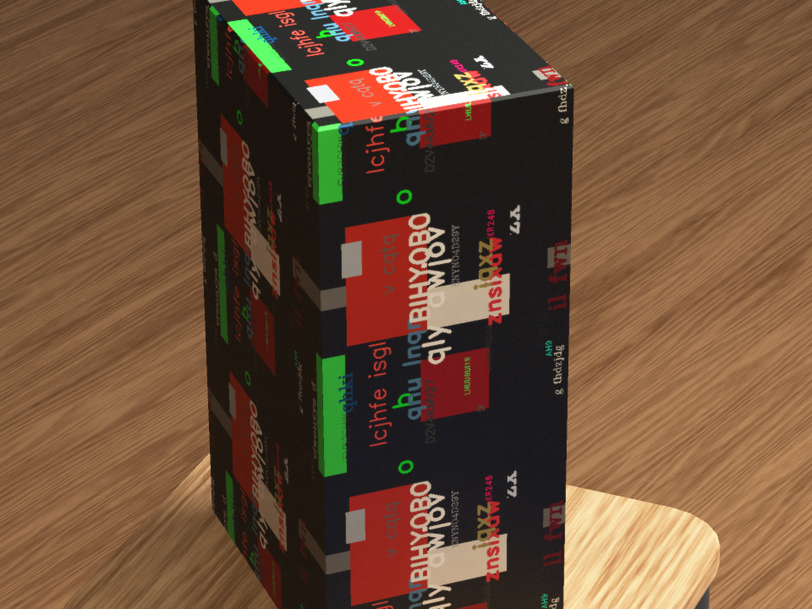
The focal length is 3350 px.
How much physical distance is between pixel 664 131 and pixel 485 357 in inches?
33.92

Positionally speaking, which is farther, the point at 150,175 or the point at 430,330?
the point at 150,175

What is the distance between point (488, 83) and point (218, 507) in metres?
0.178

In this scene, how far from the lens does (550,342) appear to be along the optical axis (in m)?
0.834

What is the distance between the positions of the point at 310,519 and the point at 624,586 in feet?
0.330

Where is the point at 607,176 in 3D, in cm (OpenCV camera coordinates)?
(9.8, -6.2, 163.3)

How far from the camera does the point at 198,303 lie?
151.9 cm

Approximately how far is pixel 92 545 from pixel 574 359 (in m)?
0.251

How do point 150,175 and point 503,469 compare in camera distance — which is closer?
point 503,469

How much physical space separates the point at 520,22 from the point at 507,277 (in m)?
0.990

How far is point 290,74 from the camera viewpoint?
810 mm

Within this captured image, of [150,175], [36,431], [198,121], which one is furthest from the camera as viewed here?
[150,175]

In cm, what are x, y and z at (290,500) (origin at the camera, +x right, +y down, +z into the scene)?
(-3.0, 5.0, 85.8)

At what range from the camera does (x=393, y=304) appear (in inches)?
31.97

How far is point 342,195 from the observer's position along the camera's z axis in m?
0.793

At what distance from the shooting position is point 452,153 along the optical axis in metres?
0.799

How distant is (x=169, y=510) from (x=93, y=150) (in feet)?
2.449

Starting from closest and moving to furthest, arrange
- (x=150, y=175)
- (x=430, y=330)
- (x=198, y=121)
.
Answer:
(x=430, y=330), (x=198, y=121), (x=150, y=175)

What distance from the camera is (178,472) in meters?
1.388

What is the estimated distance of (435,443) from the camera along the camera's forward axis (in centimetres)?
83.5

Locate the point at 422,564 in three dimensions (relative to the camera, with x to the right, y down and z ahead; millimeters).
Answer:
(4, 66, 850)

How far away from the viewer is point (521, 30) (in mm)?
1791
